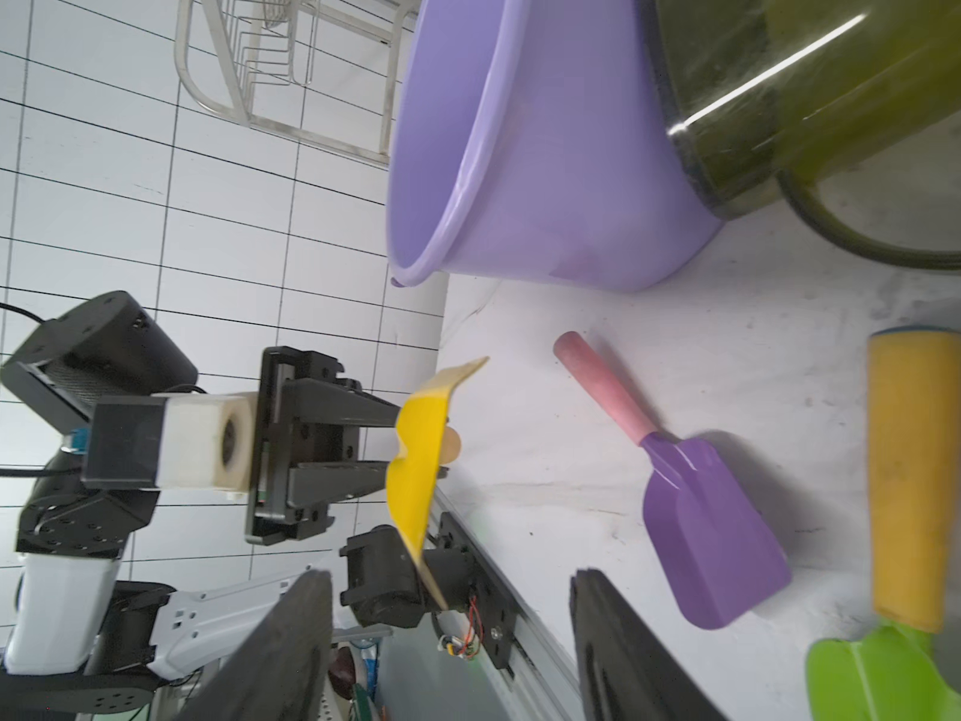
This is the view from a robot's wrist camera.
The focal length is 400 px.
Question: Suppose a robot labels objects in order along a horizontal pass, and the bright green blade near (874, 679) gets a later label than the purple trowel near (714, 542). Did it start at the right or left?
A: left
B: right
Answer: A: left

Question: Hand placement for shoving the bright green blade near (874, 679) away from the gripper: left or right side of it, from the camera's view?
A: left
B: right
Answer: A: left

